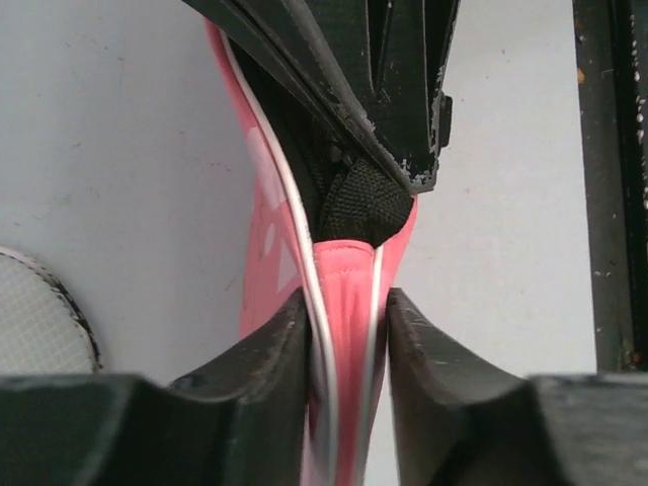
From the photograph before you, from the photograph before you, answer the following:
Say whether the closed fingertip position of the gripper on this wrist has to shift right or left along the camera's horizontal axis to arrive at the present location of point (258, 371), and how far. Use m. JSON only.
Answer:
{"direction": "left", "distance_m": 0.021}

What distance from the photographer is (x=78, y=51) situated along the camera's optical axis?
0.424 meters

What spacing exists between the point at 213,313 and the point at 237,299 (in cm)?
2.3

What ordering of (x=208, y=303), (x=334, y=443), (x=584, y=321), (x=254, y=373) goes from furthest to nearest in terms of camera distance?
(x=208, y=303)
(x=584, y=321)
(x=334, y=443)
(x=254, y=373)

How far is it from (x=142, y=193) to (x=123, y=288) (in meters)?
0.082

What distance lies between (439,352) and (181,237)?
0.322m

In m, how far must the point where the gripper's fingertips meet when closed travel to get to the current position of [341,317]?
0.032

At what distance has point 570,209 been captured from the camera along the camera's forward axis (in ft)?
1.035

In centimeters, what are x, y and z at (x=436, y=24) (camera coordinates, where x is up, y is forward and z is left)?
(6.3, 12.3, -3.3)

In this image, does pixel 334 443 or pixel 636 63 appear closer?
pixel 334 443

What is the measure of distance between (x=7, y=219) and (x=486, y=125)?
0.429 metres

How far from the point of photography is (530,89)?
1.094ft

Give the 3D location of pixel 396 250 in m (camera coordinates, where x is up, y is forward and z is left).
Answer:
(-0.002, 0.129, -0.022)

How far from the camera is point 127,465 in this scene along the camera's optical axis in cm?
3.3

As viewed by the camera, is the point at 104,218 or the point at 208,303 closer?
the point at 208,303

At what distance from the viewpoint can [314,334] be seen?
11.6 centimetres

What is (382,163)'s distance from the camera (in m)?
0.128

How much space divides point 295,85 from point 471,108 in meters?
0.262

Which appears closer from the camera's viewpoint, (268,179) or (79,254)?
(268,179)

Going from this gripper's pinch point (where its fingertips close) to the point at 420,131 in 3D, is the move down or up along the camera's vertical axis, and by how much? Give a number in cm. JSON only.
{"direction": "up", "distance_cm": 5.2}

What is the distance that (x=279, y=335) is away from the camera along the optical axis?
0.101m

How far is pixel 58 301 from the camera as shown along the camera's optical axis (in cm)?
38.7

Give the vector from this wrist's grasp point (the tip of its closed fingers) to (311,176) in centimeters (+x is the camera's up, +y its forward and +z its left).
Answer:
(3.8, -2.1, 1.3)

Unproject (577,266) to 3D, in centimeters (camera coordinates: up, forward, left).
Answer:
(-1.8, 30.9, -18.8)

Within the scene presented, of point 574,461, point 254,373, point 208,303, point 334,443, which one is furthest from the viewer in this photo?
point 208,303

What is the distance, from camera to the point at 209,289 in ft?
1.194

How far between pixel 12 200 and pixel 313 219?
405 millimetres
